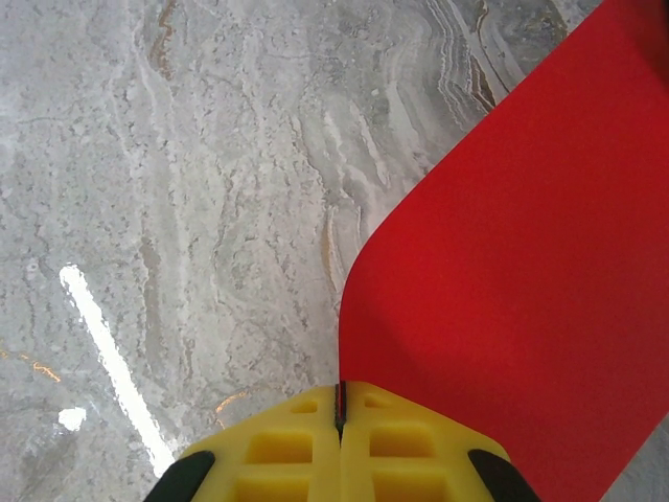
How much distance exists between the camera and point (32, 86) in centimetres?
14.2

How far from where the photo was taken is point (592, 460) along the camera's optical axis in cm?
11.6

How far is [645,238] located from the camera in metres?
0.128

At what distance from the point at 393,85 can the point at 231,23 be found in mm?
64

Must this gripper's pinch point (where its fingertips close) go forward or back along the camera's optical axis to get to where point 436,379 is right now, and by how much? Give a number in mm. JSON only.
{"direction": "forward", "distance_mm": 26}

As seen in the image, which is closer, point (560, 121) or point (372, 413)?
point (372, 413)

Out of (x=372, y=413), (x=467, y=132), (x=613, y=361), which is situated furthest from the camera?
(x=467, y=132)

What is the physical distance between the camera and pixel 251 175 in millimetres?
137

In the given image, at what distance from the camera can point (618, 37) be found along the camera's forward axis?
144mm

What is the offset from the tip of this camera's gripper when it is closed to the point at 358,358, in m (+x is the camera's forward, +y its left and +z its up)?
(0.028, -0.006, 0.004)

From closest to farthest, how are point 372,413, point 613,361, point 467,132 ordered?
point 372,413 → point 613,361 → point 467,132

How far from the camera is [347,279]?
12.8 cm

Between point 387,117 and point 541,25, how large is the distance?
7.2 centimetres

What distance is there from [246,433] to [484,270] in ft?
0.286

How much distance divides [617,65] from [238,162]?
136 millimetres

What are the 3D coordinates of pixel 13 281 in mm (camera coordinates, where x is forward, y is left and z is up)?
(128, 102, -10)

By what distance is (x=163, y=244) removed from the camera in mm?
132

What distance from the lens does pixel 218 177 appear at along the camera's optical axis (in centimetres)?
13.7

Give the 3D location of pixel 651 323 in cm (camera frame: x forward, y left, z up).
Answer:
(12.3, -9.6, -2.2)

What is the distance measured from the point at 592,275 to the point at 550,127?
0.166 ft

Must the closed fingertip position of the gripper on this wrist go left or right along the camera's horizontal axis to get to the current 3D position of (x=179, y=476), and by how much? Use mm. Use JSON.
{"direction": "left", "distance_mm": 23}

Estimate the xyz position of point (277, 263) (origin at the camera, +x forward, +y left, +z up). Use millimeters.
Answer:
(132, 19, -4)

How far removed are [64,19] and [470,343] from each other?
181 millimetres

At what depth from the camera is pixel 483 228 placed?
0.421ft

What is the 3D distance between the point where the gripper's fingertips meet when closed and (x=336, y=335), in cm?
3.5

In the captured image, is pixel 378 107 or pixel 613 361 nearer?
pixel 613 361

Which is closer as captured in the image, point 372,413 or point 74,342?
point 372,413
